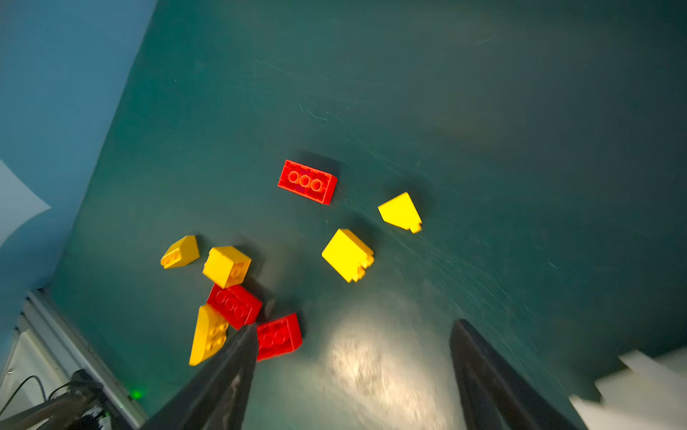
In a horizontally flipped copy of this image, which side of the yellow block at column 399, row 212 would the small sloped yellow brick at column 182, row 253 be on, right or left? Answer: Right.
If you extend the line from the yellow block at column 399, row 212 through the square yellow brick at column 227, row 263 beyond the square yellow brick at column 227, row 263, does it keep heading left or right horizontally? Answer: Left.
